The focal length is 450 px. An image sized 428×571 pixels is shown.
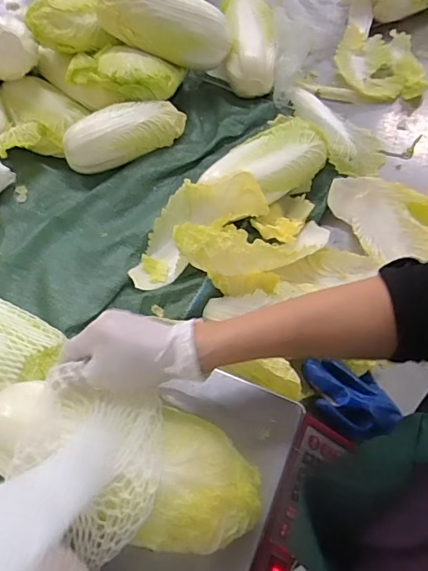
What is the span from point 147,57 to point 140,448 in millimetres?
634

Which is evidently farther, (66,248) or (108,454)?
(66,248)

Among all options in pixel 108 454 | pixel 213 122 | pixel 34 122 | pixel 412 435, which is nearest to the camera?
pixel 412 435

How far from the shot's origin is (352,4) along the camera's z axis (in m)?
0.945

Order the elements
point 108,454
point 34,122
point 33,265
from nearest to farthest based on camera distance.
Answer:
point 108,454, point 33,265, point 34,122

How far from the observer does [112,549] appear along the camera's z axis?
0.342m

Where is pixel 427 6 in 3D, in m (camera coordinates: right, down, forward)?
(0.457, -0.596, 0.973)

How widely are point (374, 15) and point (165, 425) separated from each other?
0.962m

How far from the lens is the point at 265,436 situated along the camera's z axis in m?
0.443

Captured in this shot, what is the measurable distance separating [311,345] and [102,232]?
0.411 m

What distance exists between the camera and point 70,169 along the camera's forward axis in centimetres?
74.5

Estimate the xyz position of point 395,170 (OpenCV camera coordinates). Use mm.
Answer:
(314, -199, 786)

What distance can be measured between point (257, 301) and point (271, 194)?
0.181m

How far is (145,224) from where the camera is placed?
2.250 feet

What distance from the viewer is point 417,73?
87.9 cm

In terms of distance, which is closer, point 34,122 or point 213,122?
point 34,122

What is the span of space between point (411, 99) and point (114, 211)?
1.959 ft

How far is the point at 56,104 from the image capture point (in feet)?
2.554

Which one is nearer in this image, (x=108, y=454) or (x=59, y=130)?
(x=108, y=454)

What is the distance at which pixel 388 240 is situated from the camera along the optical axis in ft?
2.224

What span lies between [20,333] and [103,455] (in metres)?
0.221

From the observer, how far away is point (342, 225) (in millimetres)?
699

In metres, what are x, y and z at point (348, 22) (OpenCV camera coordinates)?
(0.279, -0.546, 0.943)
